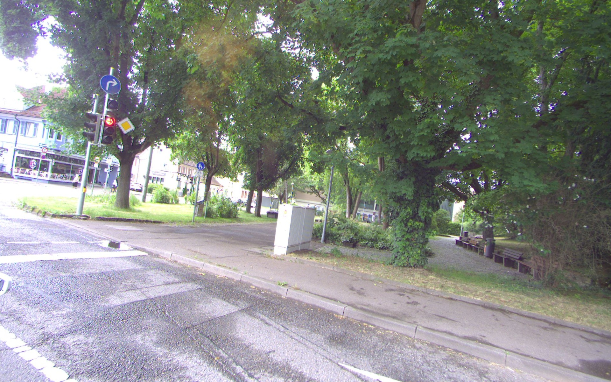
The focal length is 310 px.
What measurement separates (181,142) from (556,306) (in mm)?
25869

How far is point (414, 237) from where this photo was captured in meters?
8.52

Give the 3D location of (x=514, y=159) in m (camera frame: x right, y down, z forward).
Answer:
(4.14, -0.76, 6.25)

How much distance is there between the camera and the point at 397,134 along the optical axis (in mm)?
6968

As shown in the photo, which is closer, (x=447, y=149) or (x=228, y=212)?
(x=447, y=149)

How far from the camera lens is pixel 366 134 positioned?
25.7 ft

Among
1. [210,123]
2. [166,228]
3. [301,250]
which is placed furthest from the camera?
[210,123]

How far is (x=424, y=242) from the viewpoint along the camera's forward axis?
8438mm

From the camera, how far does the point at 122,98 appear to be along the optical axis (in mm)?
14284

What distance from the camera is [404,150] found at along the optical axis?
7.07m

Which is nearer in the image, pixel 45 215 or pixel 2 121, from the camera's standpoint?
pixel 45 215

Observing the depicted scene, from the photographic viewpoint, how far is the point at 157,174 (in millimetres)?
58407

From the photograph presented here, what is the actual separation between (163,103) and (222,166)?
70.1 ft

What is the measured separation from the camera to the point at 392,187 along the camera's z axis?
7865mm

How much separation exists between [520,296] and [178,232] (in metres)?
10.3

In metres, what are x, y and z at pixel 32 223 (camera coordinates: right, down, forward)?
(-7.54, 0.65, 8.64)

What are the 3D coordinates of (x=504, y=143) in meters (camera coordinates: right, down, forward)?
(3.74, -1.03, 5.95)

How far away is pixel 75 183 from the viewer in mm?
35179

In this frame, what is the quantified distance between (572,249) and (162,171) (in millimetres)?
61406

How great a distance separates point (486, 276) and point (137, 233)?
10.6 meters

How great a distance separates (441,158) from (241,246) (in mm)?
6261

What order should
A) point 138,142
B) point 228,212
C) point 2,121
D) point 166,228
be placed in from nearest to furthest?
point 166,228, point 138,142, point 228,212, point 2,121
